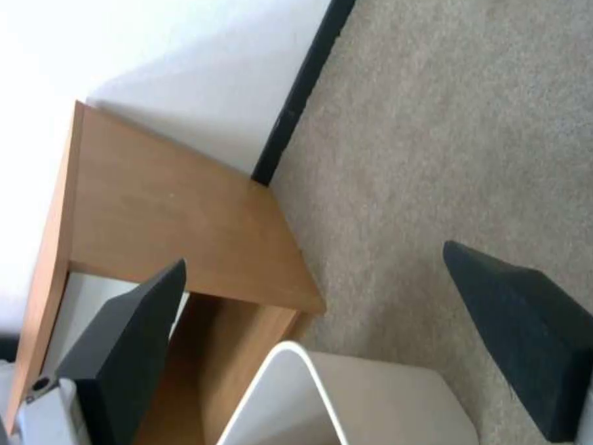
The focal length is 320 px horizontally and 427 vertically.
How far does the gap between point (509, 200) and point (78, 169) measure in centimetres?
58.6

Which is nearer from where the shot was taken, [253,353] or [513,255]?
[513,255]

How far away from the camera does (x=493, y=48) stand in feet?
1.524

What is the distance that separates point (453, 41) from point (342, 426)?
48.3cm

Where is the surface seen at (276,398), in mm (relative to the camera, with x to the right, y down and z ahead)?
(-21, 139, 333)

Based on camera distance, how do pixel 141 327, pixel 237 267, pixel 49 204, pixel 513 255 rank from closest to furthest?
pixel 141 327
pixel 513 255
pixel 237 267
pixel 49 204

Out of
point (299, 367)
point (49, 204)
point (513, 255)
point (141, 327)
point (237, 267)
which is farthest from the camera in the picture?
point (49, 204)

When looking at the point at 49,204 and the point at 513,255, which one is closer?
the point at 513,255

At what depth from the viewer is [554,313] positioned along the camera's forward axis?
8.0cm

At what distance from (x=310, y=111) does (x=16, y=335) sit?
79.0cm

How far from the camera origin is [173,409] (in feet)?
2.361

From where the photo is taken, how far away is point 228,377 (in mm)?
695

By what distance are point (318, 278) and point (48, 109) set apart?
54.4 centimetres

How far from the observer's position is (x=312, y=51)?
2.349ft

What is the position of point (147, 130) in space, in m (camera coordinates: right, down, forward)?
(-0.298, -0.138, 0.634)

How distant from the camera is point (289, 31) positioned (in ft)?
2.221

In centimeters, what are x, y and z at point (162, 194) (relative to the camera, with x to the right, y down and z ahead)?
(-22.2, -3.5, 52.8)

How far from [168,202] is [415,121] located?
0.425m

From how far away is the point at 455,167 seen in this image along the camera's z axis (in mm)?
477

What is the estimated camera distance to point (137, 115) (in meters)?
0.622

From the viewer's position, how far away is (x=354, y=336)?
0.558m

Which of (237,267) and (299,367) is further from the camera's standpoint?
(237,267)

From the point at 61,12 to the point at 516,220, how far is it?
0.707m
